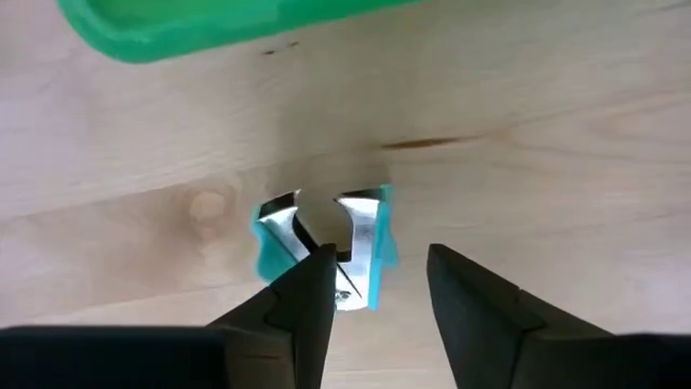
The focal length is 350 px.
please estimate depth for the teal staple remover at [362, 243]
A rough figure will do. Depth: 5 inches.
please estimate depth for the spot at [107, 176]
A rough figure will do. Depth: 5 inches.
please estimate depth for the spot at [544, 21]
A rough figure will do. Depth: 4 inches.
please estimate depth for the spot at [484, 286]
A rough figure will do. Depth: 3 inches.
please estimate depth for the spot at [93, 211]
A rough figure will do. Depth: 5 inches.
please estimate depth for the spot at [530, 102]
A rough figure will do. Depth: 4 inches.
